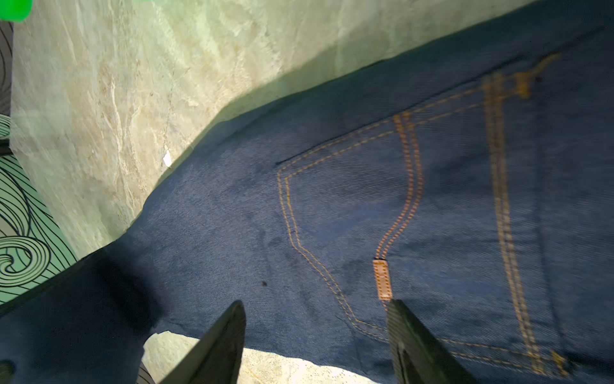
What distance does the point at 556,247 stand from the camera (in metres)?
0.099

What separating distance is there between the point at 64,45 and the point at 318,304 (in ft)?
1.435

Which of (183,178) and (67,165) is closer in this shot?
(183,178)

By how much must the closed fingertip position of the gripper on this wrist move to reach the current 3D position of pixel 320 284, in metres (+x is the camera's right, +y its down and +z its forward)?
(0.006, 0.024, 0.085)

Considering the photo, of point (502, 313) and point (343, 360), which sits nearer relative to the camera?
point (502, 313)

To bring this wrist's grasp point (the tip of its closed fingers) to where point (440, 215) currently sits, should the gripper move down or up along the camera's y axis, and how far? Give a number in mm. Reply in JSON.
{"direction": "up", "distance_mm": 37}

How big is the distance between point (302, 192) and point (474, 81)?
10.0cm

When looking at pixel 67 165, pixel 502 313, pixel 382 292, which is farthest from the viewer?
pixel 67 165

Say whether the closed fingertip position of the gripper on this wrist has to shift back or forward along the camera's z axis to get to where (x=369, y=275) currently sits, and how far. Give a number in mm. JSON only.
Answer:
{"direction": "forward", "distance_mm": 62}

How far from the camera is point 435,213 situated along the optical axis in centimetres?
11.8

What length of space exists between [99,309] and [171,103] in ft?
0.933

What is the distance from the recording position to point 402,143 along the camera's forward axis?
0.107 metres

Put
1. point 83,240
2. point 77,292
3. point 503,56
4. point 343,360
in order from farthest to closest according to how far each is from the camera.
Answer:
point 83,240
point 77,292
point 343,360
point 503,56

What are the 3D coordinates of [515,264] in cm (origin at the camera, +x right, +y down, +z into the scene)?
(10.3, 3.6, 11.0)

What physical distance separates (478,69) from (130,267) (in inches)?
18.00

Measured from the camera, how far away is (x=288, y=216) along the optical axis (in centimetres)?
15.8

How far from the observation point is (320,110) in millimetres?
119

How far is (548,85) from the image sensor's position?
76 mm

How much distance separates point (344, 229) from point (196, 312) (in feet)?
0.914

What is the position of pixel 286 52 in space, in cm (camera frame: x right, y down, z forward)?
(-2.0, -9.1, 15.5)

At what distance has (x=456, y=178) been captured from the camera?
0.347 feet

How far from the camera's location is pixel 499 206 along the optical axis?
0.103 m

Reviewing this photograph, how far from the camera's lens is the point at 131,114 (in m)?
0.262

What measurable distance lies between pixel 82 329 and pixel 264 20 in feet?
1.284

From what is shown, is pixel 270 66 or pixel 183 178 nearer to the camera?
pixel 270 66

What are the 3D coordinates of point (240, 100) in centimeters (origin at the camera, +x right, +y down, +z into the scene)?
(-6.3, -7.1, 18.4)

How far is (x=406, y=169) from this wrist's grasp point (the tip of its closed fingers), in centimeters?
7.9
